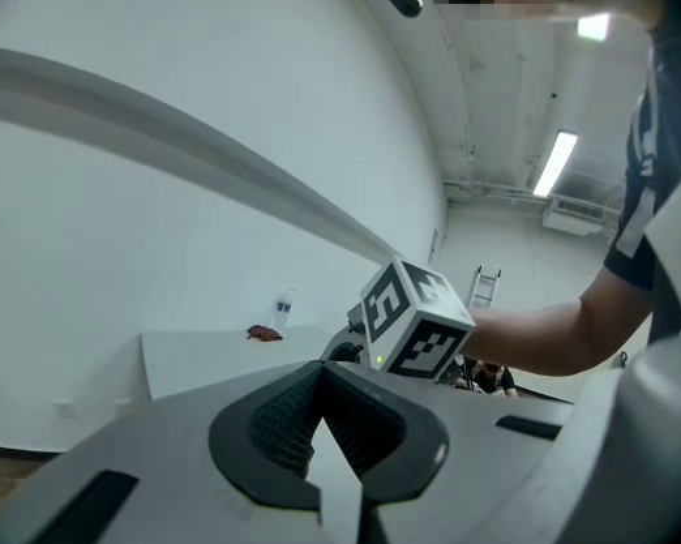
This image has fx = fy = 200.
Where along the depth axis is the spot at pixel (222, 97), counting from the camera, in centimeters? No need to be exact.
39 cm.

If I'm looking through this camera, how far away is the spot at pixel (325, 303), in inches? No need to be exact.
50 in.

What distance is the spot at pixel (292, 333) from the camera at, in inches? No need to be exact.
39 in.

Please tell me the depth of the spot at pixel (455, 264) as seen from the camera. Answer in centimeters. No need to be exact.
361 cm.

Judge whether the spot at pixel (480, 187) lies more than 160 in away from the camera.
No.

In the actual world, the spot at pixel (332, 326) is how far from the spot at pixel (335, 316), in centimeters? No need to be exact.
8 cm.

